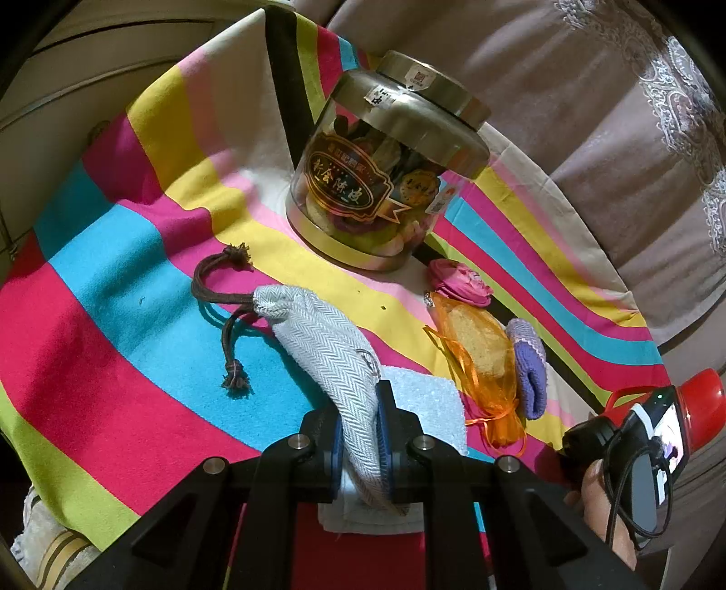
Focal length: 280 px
Operator: Point to a jar.
Robot: (385, 181)
Operator: Depth of the surface at (529, 263) from the viewer? A rough figure will do. Spell it out.
Robot: Four hundred fifty-three millimetres
